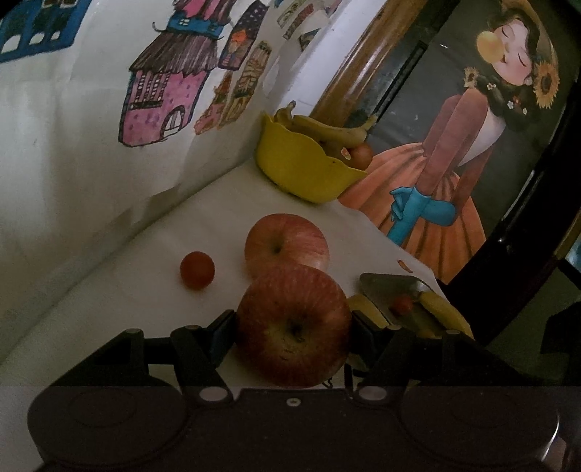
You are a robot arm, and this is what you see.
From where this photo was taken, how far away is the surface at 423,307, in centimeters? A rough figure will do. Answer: 38 centimeters
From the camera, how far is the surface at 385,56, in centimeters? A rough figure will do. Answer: 46 centimeters
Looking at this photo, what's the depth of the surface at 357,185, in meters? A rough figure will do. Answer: 0.83 meters
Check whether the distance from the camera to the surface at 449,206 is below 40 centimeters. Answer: no
